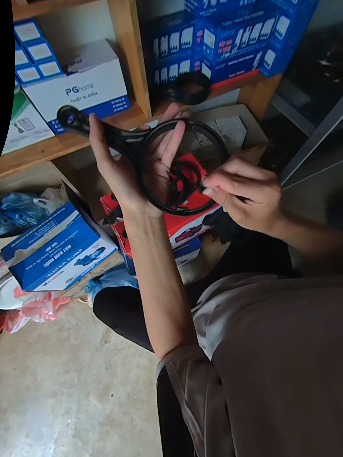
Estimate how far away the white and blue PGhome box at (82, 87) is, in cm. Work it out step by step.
Edge pixels: (26, 95), (119, 60)
Physical size ≈ 32.9 cm
Size in the image = sqrt((119 - 26)^2 + (95 - 60)^2) = 99 px
Focal length ≈ 180 px
Distance from the camera = focal length * physical size / size in the image = 180 * 32.9 / 99 = 59.8 cm
